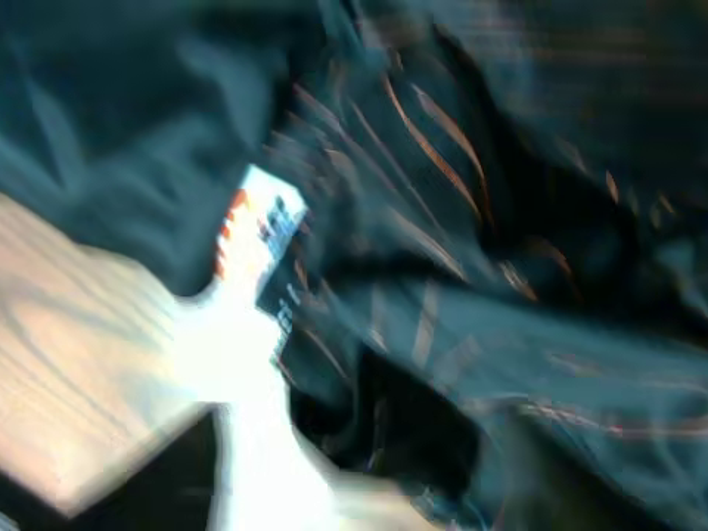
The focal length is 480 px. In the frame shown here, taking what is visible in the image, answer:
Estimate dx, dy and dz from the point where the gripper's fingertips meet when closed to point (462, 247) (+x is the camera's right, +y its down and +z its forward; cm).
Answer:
(3.1, -4.0, 4.5)

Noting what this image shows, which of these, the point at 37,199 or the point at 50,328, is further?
the point at 50,328

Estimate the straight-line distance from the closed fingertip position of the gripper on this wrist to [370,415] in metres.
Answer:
0.096

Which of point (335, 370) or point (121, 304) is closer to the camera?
point (335, 370)

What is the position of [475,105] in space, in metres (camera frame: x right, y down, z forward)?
(0.034, -0.045, 0.133)

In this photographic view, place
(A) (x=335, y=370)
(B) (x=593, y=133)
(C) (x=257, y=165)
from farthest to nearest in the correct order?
(A) (x=335, y=370)
(C) (x=257, y=165)
(B) (x=593, y=133)

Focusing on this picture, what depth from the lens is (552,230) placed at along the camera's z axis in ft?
0.472

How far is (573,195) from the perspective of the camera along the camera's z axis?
0.466 feet

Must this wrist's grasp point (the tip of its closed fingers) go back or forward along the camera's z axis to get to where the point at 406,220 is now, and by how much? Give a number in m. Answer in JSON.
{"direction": "forward", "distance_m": 0.050}

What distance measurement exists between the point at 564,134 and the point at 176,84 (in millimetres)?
119

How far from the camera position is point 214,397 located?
0.242 m

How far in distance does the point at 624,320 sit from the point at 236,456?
0.205m

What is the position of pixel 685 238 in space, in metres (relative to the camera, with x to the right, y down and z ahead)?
(0.092, -0.008, 0.130)

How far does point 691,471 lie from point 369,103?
0.138m

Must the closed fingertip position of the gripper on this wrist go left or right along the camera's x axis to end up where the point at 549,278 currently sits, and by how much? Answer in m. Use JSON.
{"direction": "right", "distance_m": 0.056}

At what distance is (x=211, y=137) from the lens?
0.153 metres

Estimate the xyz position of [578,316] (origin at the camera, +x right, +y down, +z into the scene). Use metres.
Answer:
(0.064, 0.014, 0.135)

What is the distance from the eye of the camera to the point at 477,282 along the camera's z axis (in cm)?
14.4

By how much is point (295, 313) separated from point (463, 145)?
92 mm

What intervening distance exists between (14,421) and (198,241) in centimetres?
24.3

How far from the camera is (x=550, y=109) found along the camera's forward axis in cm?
13.2

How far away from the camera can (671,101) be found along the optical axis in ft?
0.418

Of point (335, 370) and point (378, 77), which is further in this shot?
point (335, 370)

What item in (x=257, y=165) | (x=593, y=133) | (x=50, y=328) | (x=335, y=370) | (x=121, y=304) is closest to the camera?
(x=593, y=133)

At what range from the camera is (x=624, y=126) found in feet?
0.428

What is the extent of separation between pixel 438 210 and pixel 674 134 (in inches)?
2.64

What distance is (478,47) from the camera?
131 mm
